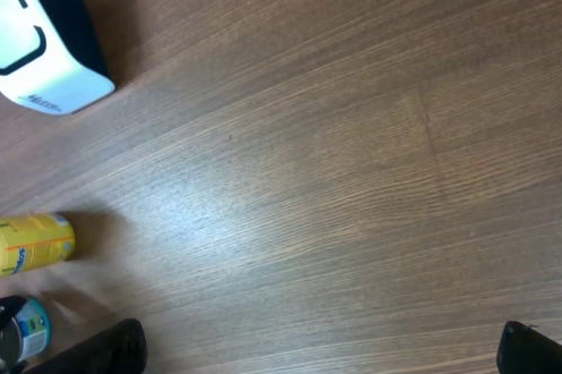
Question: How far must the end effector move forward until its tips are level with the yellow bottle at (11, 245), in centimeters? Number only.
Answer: 21.8

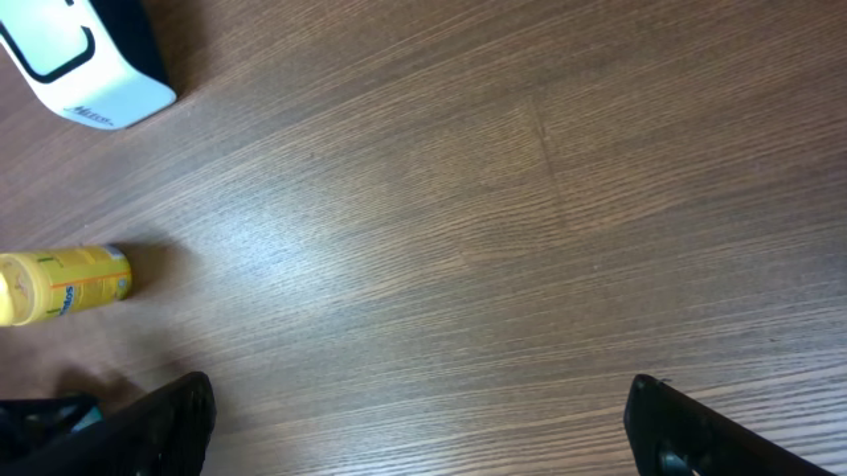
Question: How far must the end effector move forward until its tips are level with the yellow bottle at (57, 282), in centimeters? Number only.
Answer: 21.9

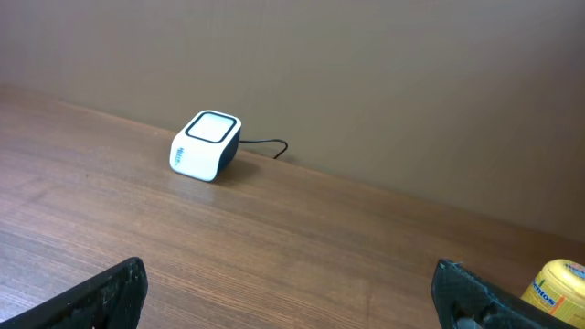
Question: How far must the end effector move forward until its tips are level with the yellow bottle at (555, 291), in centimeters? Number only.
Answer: 15.4

